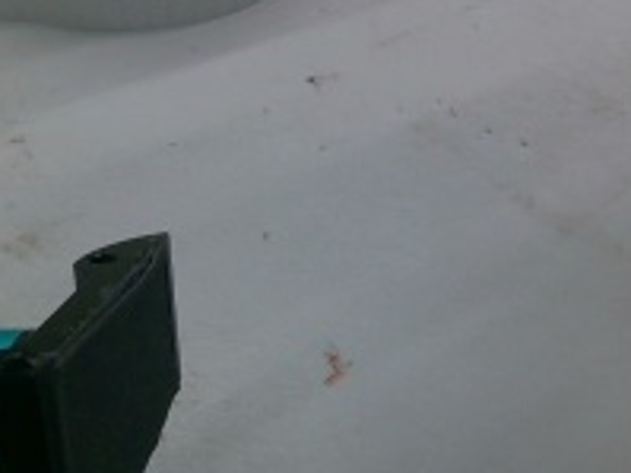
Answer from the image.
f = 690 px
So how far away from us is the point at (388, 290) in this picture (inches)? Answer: Approximately 8.2 inches.
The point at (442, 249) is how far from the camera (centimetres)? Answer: The point at (442, 249) sits about 22.2 centimetres away.
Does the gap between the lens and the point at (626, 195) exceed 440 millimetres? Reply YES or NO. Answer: NO.
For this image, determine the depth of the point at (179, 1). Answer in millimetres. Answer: Estimated at 325 millimetres.
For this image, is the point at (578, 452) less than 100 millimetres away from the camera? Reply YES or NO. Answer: NO.
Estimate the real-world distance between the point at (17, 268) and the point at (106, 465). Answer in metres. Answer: Around 0.155 metres.
